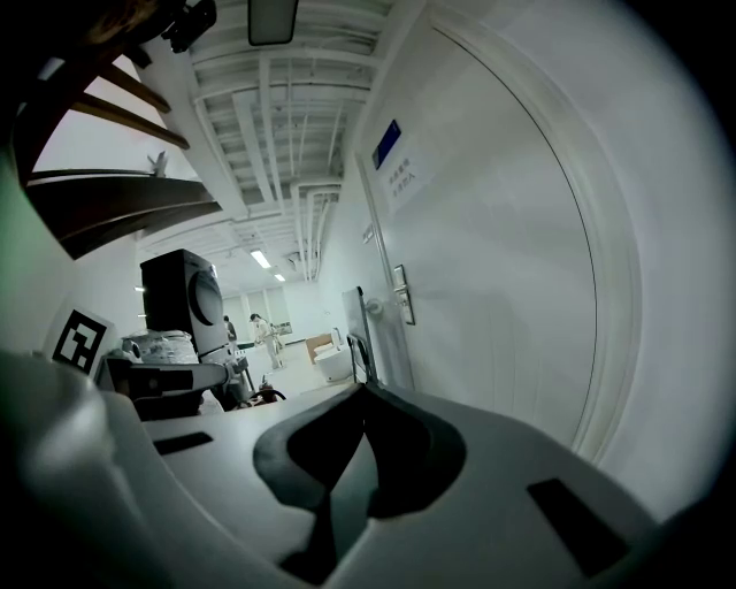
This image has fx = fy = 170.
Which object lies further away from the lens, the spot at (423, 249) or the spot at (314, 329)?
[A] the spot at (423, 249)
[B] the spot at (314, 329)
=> B
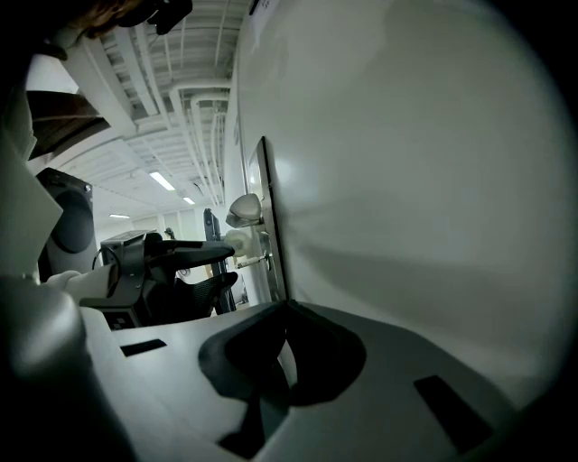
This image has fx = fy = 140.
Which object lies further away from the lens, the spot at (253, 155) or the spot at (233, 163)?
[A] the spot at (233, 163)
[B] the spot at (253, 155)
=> A
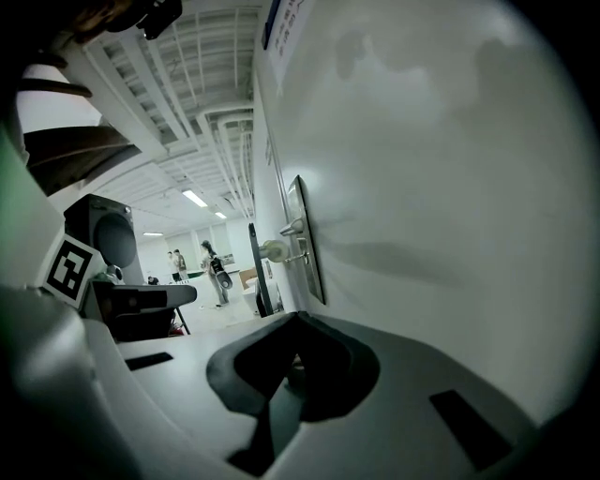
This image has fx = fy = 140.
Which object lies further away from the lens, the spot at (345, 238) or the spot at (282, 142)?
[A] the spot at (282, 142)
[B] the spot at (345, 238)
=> A
